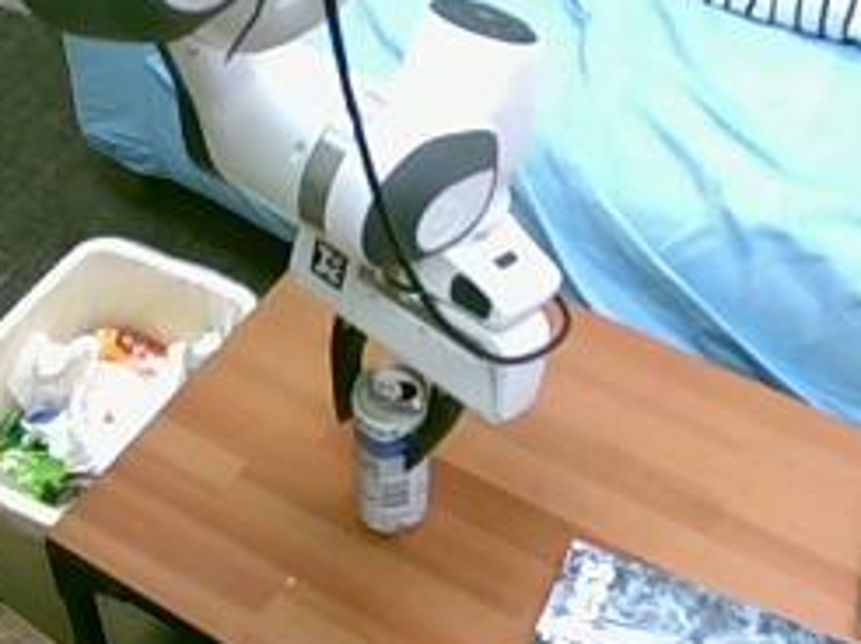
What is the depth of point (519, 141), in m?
0.83
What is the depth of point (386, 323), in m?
0.94
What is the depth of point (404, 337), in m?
0.94
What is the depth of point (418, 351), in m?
0.93
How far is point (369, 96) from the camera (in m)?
0.77
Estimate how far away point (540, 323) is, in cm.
88.4
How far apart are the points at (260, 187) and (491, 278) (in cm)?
16.2
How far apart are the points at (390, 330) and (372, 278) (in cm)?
3.8
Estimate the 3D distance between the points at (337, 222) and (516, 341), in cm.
16.7
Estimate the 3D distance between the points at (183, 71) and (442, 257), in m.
0.21
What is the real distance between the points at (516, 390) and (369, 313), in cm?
12.3
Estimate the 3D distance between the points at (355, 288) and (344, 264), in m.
0.02
